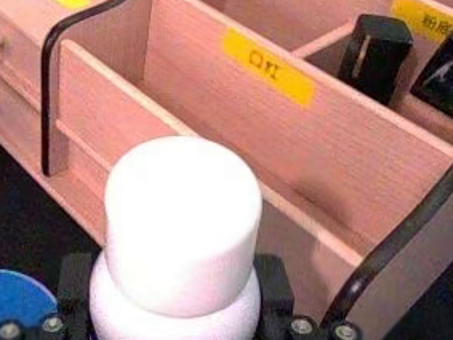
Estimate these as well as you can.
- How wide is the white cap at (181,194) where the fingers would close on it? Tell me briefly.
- It measures about 30 mm.
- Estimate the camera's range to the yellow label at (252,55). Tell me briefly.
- Maybe 276 mm.
